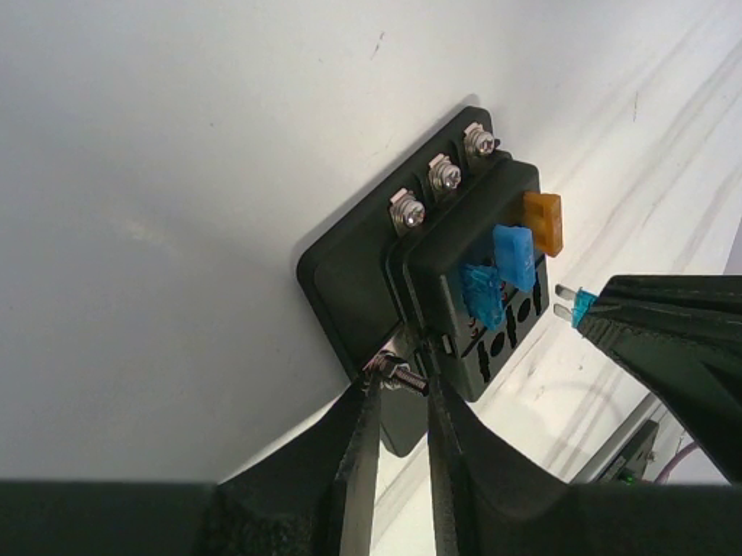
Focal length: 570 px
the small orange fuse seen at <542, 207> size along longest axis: 17 millimetres.
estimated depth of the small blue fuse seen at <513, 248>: 145 millimetres.
